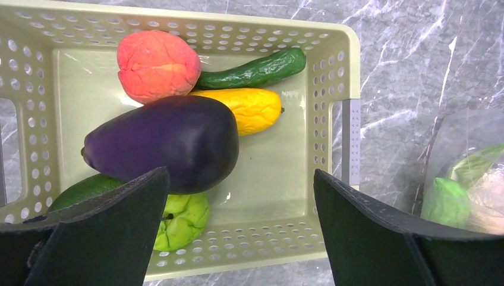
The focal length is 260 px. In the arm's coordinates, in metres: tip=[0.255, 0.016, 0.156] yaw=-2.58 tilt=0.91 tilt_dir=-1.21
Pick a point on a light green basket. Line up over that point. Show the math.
Light green basket: at (60, 36)
Where the gripper would land: (229, 167)
Gap right in the picture ~ -0.137 m
Gap up in the picture ~ 0.109 m
Picture right, in the arm's axes = (cos(yaw), sin(yaw)) = (cos(-2.58), sin(-2.58)) = (-0.846, -0.533)
Picture up, in the arm's axes = (-sin(yaw), cos(yaw)) = (0.533, -0.846)
Move = gap right * picture right + gap up * picture up = -0.137 * (-0.846, -0.533) + 0.109 * (0.533, -0.846) = (0.174, -0.019) m
New position = tip + move = (0.255, 0.016) + (0.174, -0.019) = (0.429, -0.003) m
Distance to move = sqrt(0.174**2 + (-0.019)**2) = 0.175 m
Lined up already (within 0.02 m)? 0.175 >= 0.02, so no
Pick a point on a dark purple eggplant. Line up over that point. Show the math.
Dark purple eggplant: at (177, 133)
Where the gripper would land: (229, 167)
Gap right in the picture ~ -0.037 m
Gap up in the picture ~ 0.024 m
Picture right, in the arm's axes = (cos(yaw), sin(yaw)) = (cos(-2.58), sin(-2.58)) = (-0.846, -0.533)
Picture up, in the arm's axes = (-sin(yaw), cos(yaw)) = (0.533, -0.846)
Move = gap right * picture right + gap up * picture up = -0.037 * (-0.846, -0.533) + 0.024 * (0.533, -0.846) = (0.044, -0.001) m
New position = tip + move = (0.255, 0.016) + (0.044, -0.001) = (0.299, 0.015) m
Distance to move = sqrt(0.044**2 + (-0.001)**2) = 0.044 m
Lined up already (within 0.02 m)? 0.044 >= 0.02, so no
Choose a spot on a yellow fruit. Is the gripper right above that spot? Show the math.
Yellow fruit: at (254, 104)
Where the gripper would land: (229, 167)
Gap right in the picture ~ 0.031 m
Gap up in the picture ~ 0.055 m
Picture right, in the arm's axes = (cos(yaw), sin(yaw)) = (cos(-2.58), sin(-2.58)) = (-0.846, -0.533)
Picture up, in the arm's axes = (-sin(yaw), cos(yaw)) = (0.533, -0.846)
Move = gap right * picture right + gap up * picture up = 0.031 * (-0.846, -0.533) + 0.055 * (0.533, -0.846) = (0.003, -0.063) m
New position = tip + move = (0.255, 0.016) + (0.003, -0.063) = (0.258, -0.047) m
Distance to move = sqrt(0.003**2 + (-0.063)**2) = 0.063 m
Lined up (within 0.02 m)? 0.063 >= 0.02, so no
